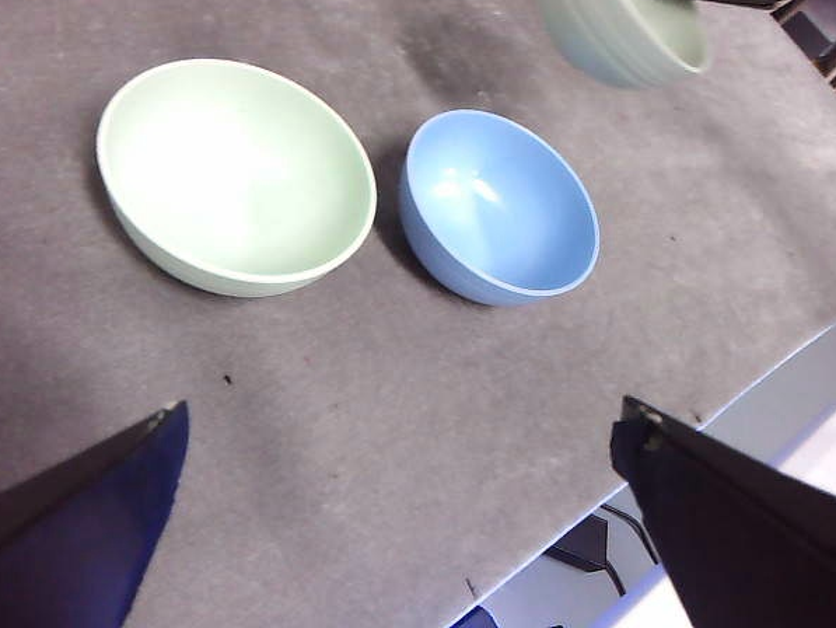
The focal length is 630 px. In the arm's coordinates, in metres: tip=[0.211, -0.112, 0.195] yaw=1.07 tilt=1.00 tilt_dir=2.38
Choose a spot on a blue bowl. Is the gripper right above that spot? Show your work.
Blue bowl: pixel (497, 215)
Spot straight below the gripper: (240, 580)
Offset right in the picture ≈ 0.141 m
Offset up in the picture ≈ 0.242 m
Picture right, in the arm's axes = (cos(yaw), sin(yaw)) = (cos(1.07), sin(1.07)) = (0.480, 0.877)
Picture up, in the arm's axes = (-sin(yaw), cos(yaw)) = (-0.877, 0.480)
Move = offset right × picture right + offset up × picture up = 0.141 × (0.480, 0.877) + 0.242 × (-0.877, 0.480) = (-0.145, 0.240) m
Target = tip + move = (0.211, -0.112) + (-0.145, 0.240) = (0.066, 0.128) m
Length of the move = √((-0.145)² + 0.240²) = 0.280 m
Lined up (within 0.02 m)? 0.280 ≥ 0.02, so no
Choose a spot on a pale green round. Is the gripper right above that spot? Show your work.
Pale green round: pixel (240, 180)
Spot straight below the gripper: (240, 580)
Offset right in the picture ≈ -0.033 m
Offset up in the picture ≈ 0.211 m
Picture right, in the arm's axes = (cos(yaw), sin(yaw)) = (cos(1.07), sin(1.07)) = (0.480, 0.877)
Picture up, in the arm's axes = (-sin(yaw), cos(yaw)) = (-0.877, 0.480)
Move = offset right × picture right + offset up × picture up = -0.033 × (0.480, 0.877) + 0.211 × (-0.877, 0.480) = (-0.201, 0.072) m
Target = tip + move = (0.211, -0.112) + (-0.201, 0.072) = (0.010, -0.040) m
Length of the move = √((-0.201)² + 0.072²) = 0.214 m
Lined up (within 0.02 m)? 0.214 ≥ 0.02, so no
